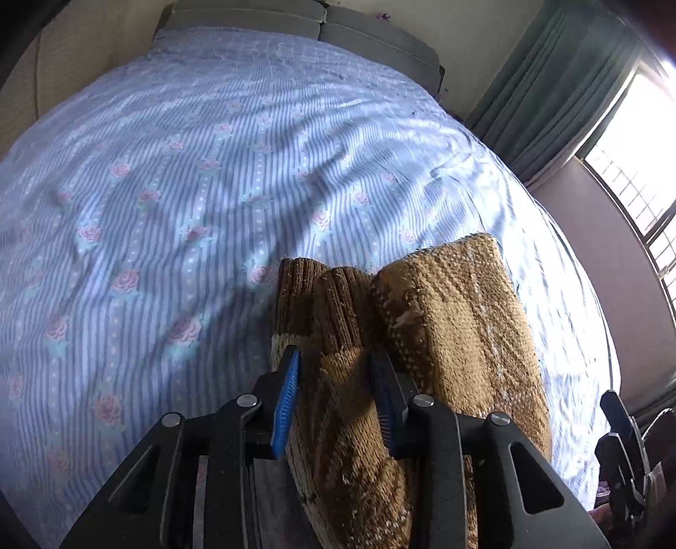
The point at [358, 276] is at a depth of 14 centimeters.
The point at [472, 122] is at a depth of 174 centimeters.
The point at [245, 376] is at a depth of 14 centimeters.
The point at [166, 251] is at a depth of 16 centimeters.
The point at [348, 440] is at a depth of 9 centimeters.
The point at [444, 213] is at a depth of 31 centimeters.
